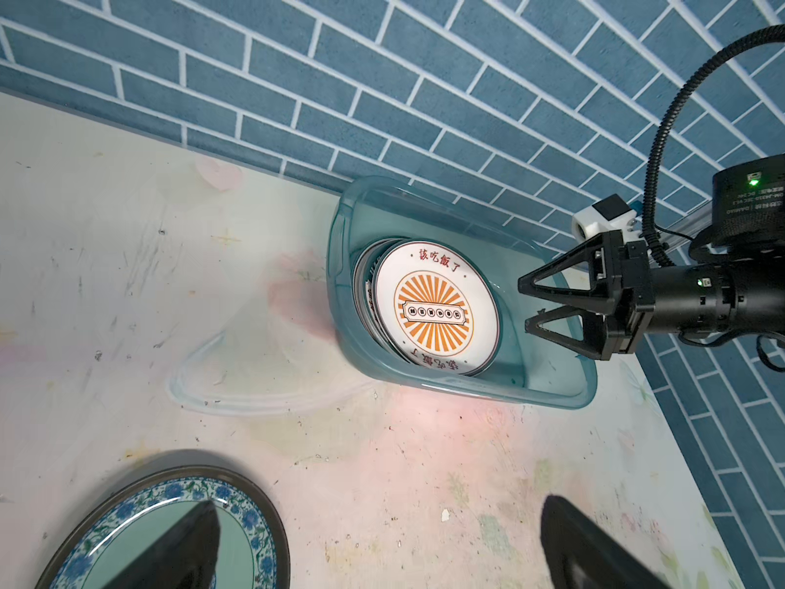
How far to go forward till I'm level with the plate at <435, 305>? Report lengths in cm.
Roughly 31.3cm.

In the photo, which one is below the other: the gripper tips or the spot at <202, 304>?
In the photo, the gripper tips are below the spot at <202, 304>.

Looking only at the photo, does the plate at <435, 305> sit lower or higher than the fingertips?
The plate at <435, 305> is higher in the photo.

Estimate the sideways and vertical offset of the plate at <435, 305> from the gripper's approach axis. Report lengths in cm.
Go 6.9cm right and 8.9cm down.

